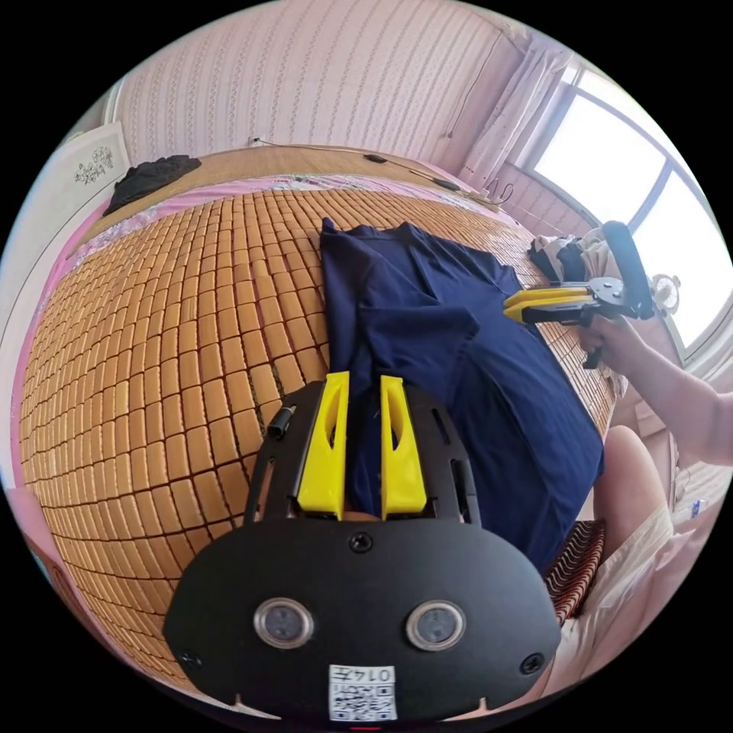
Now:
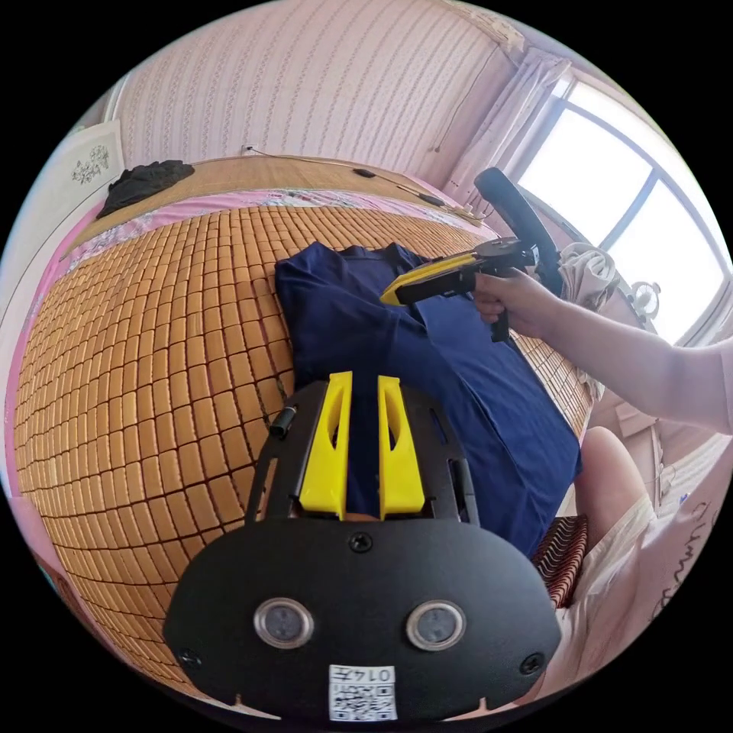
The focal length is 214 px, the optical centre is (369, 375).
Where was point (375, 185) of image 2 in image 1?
[386, 169]
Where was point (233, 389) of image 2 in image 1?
[224, 376]
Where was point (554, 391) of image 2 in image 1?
[579, 385]
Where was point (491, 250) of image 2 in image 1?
moved
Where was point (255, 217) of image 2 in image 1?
[259, 201]
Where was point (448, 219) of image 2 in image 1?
[464, 203]
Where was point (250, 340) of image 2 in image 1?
[245, 324]
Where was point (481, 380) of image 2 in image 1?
[503, 370]
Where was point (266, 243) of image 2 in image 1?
[269, 225]
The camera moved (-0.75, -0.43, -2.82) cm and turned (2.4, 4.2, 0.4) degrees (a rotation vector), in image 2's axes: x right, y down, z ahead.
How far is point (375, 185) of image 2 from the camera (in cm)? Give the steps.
Same point in image 1: (386, 169)
Lens distortion: too large to triangulate
Estimated depth: about 72.0 cm
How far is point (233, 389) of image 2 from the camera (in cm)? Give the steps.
Same point in image 1: (224, 376)
Lens distortion: too large to triangulate
Estimated depth: about 17.5 cm
